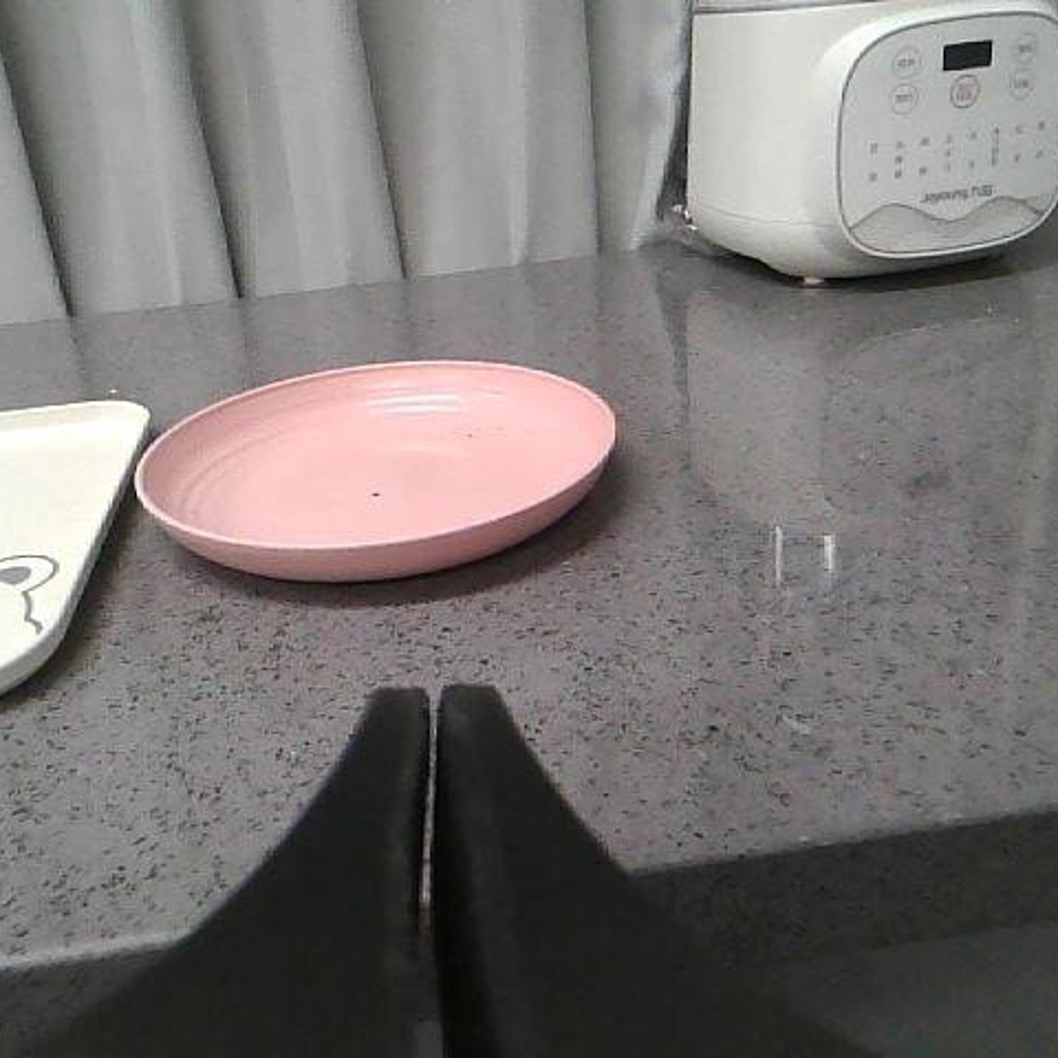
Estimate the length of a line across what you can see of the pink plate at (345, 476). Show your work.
Physical size: about 18.8 cm
Opposite edges: (144, 503), (614, 440)
Size in pixels = sqrt((614 - 144)^2 + (503 - 440)^2) = 474 px
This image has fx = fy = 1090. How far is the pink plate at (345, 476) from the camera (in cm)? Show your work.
Depth = focal length * physical size / size in pixels = 1090 * 18.8 / 474 = 43.2 cm
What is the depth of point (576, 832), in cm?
8.6
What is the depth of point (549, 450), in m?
0.47
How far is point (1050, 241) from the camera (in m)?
0.76
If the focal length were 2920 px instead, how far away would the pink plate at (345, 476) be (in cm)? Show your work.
Depth = focal length * physical size / size in pixels = 2920 * 18.8 / 474 = 115.8 cm
